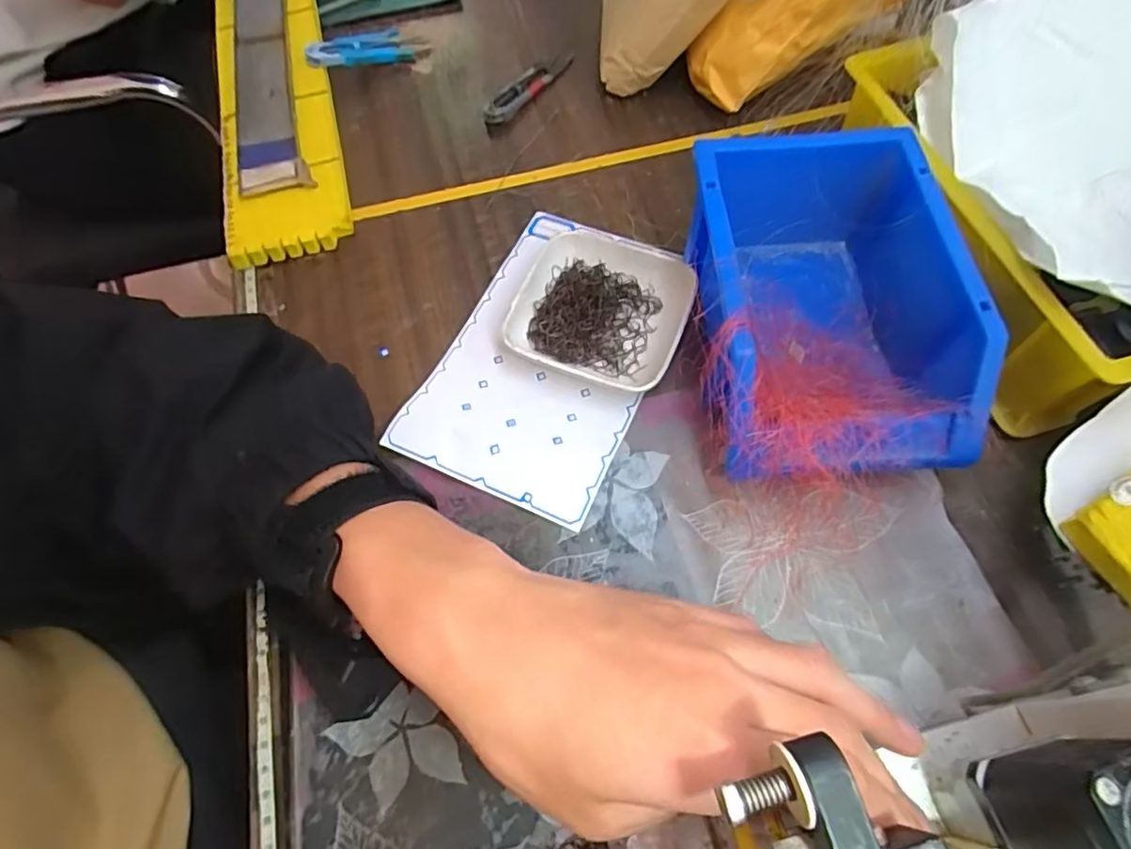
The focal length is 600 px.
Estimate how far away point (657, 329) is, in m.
0.351
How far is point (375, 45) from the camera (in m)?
0.477
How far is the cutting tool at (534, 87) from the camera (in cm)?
47.5
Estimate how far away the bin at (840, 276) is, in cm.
32.2
